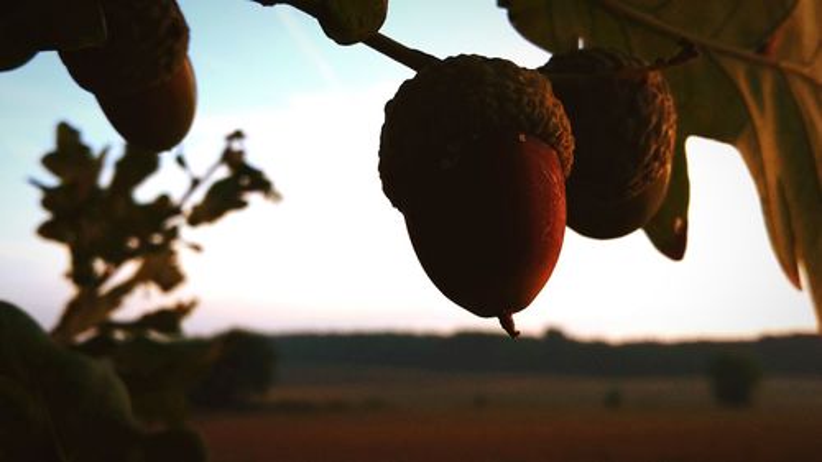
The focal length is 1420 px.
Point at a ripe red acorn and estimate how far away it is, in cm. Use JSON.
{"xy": [479, 178], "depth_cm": 14.5}
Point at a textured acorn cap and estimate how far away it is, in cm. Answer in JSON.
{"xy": [464, 119], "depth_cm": 14.8}
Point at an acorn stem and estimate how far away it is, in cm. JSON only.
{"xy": [400, 51], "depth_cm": 14.6}
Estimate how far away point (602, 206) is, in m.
0.164
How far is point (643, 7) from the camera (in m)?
0.177
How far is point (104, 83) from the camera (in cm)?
15.2
